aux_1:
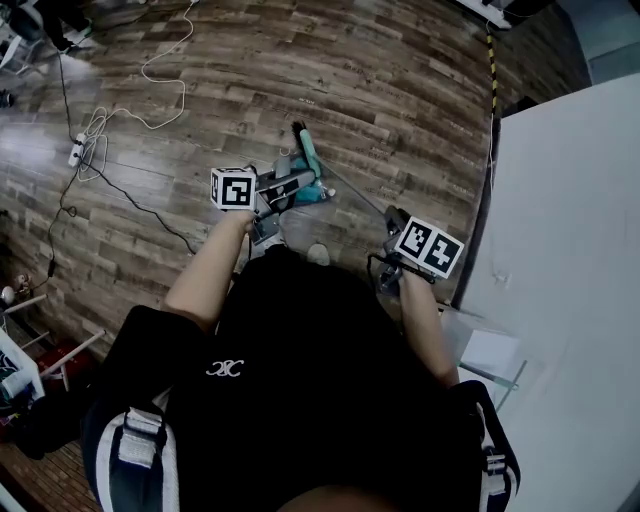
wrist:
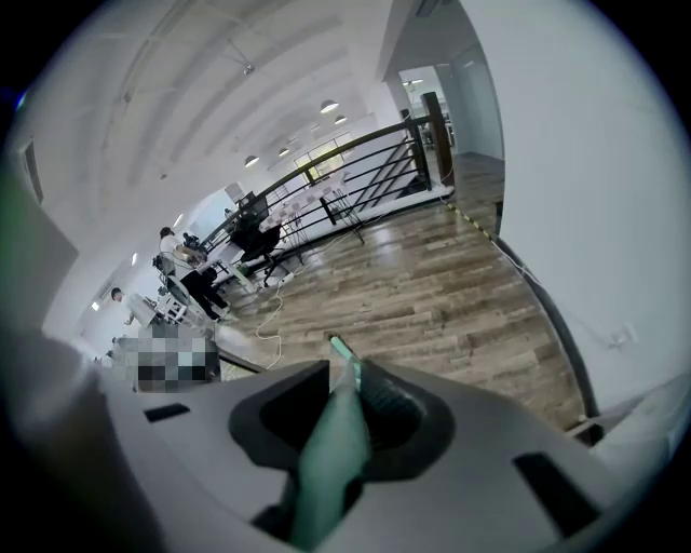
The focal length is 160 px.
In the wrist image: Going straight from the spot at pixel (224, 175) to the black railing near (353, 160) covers 18.8 ft.
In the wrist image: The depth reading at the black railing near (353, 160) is 6.0 ft.
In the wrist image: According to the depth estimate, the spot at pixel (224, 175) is 14.8 ft from the camera.
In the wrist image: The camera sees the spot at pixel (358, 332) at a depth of 3.7 ft.
